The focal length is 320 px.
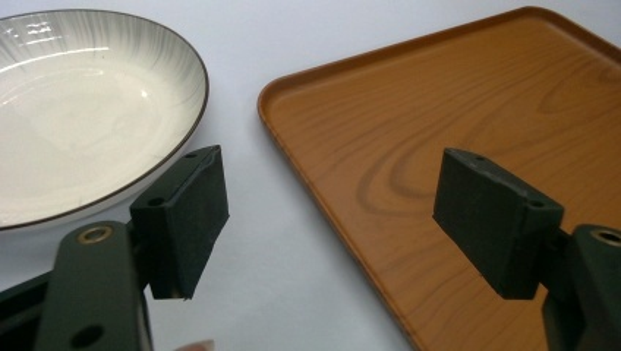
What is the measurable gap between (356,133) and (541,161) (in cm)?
14.5

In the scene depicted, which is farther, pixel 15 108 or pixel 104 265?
pixel 15 108

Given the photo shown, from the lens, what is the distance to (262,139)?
225 millimetres

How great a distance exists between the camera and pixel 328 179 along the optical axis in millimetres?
210

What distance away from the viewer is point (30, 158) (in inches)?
7.48

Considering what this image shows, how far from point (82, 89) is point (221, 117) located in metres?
0.100

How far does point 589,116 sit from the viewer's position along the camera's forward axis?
0.281 meters

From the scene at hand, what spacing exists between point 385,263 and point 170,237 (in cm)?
13.8

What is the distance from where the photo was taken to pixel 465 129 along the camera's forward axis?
25.2cm

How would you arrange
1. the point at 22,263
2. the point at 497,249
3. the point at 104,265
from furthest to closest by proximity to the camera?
the point at 22,263, the point at 497,249, the point at 104,265

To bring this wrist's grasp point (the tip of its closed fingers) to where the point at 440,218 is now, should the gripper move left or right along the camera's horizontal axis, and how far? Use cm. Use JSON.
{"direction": "right", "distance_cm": 3.9}

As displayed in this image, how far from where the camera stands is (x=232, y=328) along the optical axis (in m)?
0.155

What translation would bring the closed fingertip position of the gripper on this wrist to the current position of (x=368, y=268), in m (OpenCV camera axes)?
(0.027, 0.055, 0.065)

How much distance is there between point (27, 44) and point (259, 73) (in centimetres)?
16.7

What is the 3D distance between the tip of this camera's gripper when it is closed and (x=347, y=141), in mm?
128

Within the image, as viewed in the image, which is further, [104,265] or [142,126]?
[142,126]

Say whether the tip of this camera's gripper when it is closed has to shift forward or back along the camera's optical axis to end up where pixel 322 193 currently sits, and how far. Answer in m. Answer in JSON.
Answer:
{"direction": "forward", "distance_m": 0.095}

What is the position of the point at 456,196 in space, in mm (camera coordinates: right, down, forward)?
(45, 6, 98)

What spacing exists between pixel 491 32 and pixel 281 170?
29.3 cm

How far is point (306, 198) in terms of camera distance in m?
0.202

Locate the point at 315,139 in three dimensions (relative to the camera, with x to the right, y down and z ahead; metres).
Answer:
(0.004, -0.026, 0.229)

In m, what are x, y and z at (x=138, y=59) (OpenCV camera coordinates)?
(-0.132, -0.090, 0.243)

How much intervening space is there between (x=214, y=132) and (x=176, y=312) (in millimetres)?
119

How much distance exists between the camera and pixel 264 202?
0.196 meters

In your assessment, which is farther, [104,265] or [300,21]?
[300,21]

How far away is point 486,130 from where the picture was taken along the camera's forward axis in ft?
0.835

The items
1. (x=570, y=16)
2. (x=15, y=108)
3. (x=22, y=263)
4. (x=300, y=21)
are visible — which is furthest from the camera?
(x=570, y=16)
